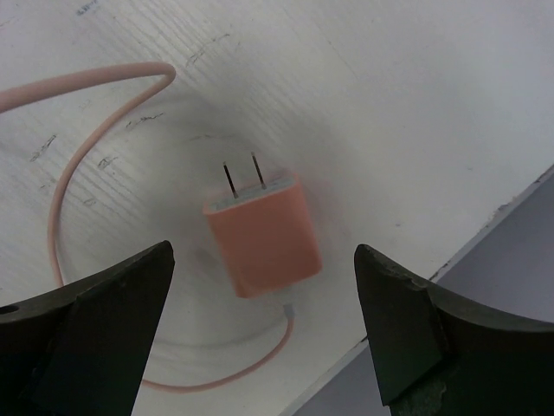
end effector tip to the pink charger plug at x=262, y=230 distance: 1.3 centimeters
